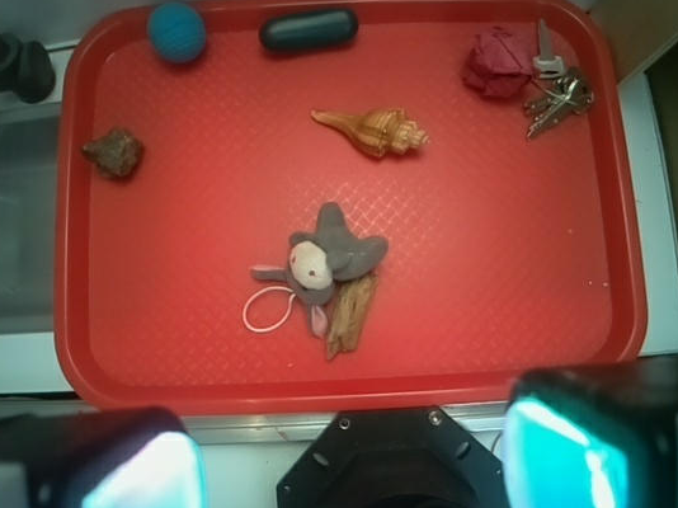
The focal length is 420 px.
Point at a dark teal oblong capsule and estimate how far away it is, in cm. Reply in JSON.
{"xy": [309, 31], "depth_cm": 31.7}
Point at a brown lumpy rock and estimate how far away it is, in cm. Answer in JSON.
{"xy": [112, 153], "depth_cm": 30.7}
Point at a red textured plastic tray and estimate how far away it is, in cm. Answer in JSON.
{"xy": [481, 354], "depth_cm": 31.2}
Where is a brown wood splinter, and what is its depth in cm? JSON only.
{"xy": [349, 315], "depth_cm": 30.3}
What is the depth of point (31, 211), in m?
0.326
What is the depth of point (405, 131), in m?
0.313
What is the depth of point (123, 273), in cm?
31.4
